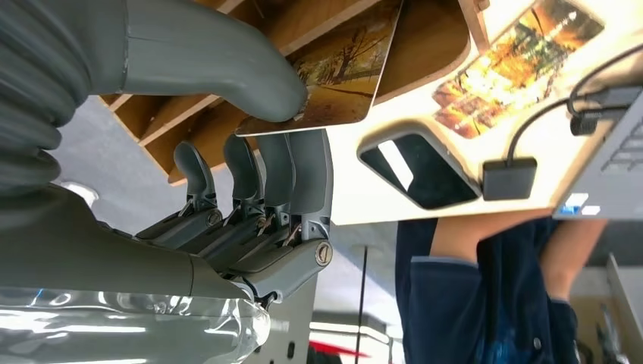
1. What distance is the spot at (373, 123) from the camera at? Roughly is fine. Tell me briefly.
0.34 meters or so.
